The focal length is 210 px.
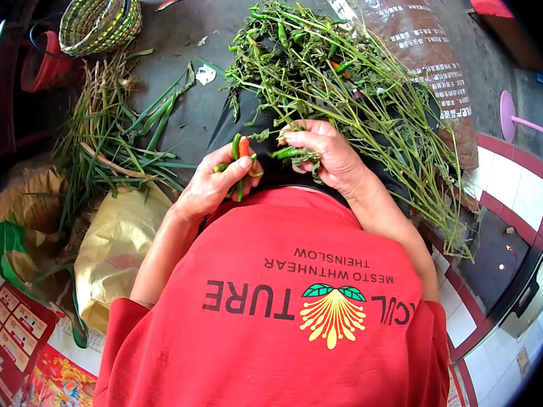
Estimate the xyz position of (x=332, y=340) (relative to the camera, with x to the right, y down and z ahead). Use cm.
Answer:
(4.9, 10.4, 13.0)

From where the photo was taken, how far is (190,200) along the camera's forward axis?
0.801ft

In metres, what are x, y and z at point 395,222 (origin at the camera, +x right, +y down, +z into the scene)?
(0.169, 0.025, 0.248)

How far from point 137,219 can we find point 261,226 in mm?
587

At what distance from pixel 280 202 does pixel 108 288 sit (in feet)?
1.327

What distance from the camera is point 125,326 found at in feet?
0.528

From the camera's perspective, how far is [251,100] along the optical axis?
0.864 ft

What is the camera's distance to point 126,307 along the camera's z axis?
19.0 centimetres

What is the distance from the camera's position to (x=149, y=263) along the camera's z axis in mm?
257

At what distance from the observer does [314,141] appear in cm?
23.1

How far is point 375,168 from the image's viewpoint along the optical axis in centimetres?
29.8

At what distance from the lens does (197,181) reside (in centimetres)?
24.2

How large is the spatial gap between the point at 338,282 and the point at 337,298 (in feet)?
0.051

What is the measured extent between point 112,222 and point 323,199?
0.642 metres

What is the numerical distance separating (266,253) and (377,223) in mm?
174

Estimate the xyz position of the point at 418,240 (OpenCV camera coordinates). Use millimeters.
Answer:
(215, 52, 245)

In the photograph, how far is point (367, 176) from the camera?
244mm
